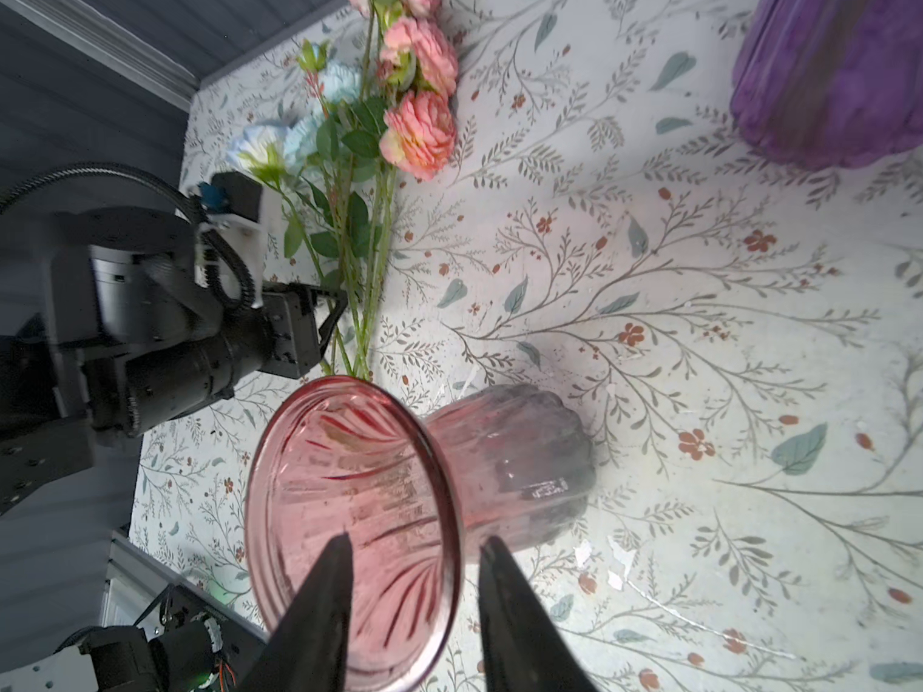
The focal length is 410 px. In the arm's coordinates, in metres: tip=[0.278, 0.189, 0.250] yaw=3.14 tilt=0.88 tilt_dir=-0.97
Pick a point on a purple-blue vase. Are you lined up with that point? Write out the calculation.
Purple-blue vase: at (871, 54)
Going straight down, the gripper lands at: (457, 537)
Offset right in the picture: about 0.142 m
Offset up in the picture: about 0.174 m
Picture right, in the arm's axes = (cos(yaw), sin(yaw)) = (cos(3.14), sin(3.14)) = (-1.000, 0.002)
Picture up, in the arm's axes = (-sin(yaw), cos(yaw)) = (-0.002, -1.000)
Move = offset right * picture right + offset up * picture up = 0.142 * (-1.000, 0.002) + 0.174 * (-0.002, -1.000) = (-0.142, -0.174) m
Target = tip + move = (0.278, 0.189) + (-0.142, -0.174) = (0.136, 0.015) m
Distance to move = sqrt((-0.142)^2 + (-0.174)^2) = 0.225 m
Lined up (within 0.02 m)? 0.225 >= 0.02, so no
